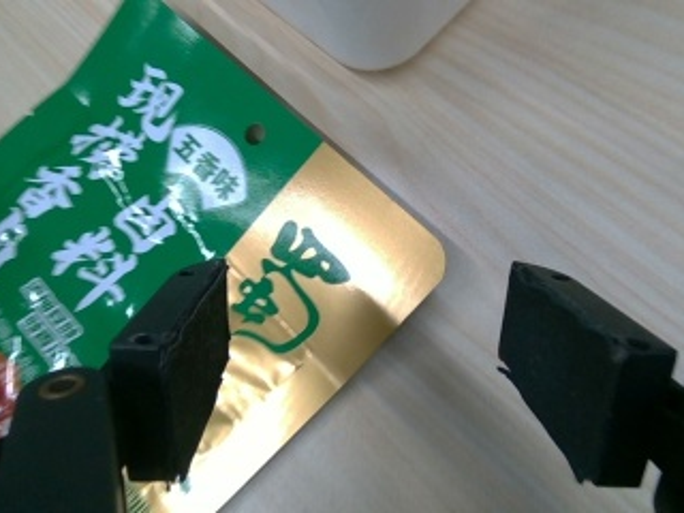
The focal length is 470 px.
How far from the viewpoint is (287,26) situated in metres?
0.19

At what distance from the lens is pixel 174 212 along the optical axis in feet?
0.54

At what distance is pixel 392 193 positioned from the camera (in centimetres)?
16.5

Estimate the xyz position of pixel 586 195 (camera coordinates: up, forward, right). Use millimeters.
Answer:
(20, 157, 81)

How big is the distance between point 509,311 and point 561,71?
115 millimetres

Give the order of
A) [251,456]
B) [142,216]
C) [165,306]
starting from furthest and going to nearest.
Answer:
[142,216] → [251,456] → [165,306]

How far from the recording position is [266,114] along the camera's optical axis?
0.17 meters

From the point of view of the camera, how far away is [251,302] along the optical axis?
0.15m

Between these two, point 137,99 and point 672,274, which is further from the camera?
point 137,99

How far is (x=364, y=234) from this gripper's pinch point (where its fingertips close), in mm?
44

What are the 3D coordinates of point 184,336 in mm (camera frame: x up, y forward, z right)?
(-13, 72, -25)

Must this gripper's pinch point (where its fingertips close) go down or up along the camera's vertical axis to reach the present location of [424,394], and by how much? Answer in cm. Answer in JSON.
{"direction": "down", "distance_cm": 3.7}

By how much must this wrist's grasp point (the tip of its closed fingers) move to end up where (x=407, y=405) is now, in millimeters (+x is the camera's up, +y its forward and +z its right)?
(-40, 34, 17)

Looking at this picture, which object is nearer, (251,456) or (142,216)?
(251,456)

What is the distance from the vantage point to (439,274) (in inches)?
5.89

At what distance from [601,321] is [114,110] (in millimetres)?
179

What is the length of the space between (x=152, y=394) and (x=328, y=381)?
86mm

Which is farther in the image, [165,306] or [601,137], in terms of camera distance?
[601,137]

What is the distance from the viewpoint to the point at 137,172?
0.17m

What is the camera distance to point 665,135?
0.523 feet

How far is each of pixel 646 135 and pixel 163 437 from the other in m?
0.17

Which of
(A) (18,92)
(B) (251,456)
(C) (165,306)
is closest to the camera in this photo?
(C) (165,306)

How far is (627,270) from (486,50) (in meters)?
0.09

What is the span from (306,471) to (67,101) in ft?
0.55

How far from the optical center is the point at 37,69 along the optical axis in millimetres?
198

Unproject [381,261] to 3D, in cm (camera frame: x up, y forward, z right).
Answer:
(-0.2, 15.2, 1.3)

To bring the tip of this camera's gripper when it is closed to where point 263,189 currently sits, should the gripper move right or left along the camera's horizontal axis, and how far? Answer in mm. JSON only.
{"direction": "left", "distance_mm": 31}
